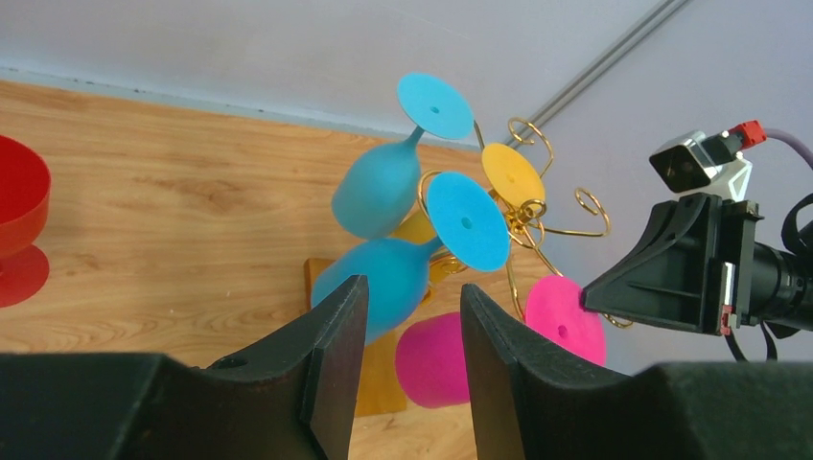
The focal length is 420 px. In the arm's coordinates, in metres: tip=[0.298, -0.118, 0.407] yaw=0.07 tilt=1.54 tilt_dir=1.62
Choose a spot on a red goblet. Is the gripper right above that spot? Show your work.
Red goblet: at (24, 168)
Where the gripper would land: (206, 453)
Gap right in the picture ≈ -0.210 m
Gap up in the picture ≈ 0.153 m
Picture right, in the arm's axes = (cos(yaw), sin(yaw)) = (cos(0.07), sin(0.07)) = (0.998, 0.070)
Picture up, in the arm's axes = (-sin(yaw), cos(yaw)) = (-0.070, 0.998)
Move = gap right × picture right + gap up × picture up = -0.210 × (0.998, 0.070) + 0.153 × (-0.070, 0.998) = (-0.220, 0.138) m
Goal = tip + move = (0.298, -0.118) + (-0.220, 0.138) = (0.078, 0.020) m
Distance to move = √((-0.220)² + 0.138²) = 0.260 m
Lined up (within 0.02 m)? 0.260 ≥ 0.02, so no
